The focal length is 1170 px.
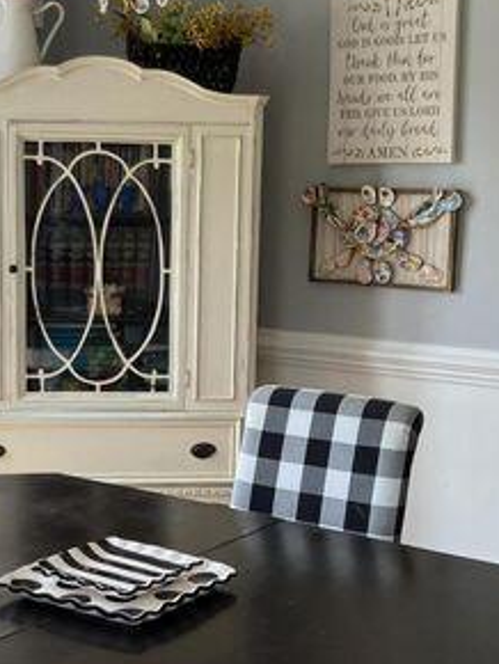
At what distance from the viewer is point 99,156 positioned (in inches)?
133

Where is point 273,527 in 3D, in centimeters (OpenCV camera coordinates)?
(4, 36, 217)

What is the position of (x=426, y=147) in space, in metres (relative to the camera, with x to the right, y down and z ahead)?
(0.52, -0.54, 3.49)

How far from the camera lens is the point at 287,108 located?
3737mm

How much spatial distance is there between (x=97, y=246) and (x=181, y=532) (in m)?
1.48

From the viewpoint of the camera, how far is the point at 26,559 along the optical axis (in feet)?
6.32

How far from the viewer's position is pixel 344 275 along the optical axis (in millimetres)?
3644

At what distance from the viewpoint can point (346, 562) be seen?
1.97 metres

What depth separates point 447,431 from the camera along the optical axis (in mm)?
3545

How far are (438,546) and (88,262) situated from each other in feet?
4.51

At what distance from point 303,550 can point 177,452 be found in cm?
144

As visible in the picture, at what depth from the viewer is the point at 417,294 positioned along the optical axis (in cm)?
355

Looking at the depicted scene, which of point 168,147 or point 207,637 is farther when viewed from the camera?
point 168,147

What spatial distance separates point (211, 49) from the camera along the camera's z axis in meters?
3.41

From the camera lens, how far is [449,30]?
342 centimetres

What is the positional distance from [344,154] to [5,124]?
103cm

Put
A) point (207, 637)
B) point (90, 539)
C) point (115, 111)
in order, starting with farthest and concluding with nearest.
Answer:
point (115, 111)
point (90, 539)
point (207, 637)

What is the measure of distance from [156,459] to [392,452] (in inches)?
49.5

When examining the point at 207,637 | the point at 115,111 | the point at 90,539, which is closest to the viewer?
the point at 207,637

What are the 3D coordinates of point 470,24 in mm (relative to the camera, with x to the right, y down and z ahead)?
(628, -877, 3417)

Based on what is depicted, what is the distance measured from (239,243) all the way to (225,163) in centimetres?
23

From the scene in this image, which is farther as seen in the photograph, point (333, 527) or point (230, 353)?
point (230, 353)

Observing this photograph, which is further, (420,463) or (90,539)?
(420,463)
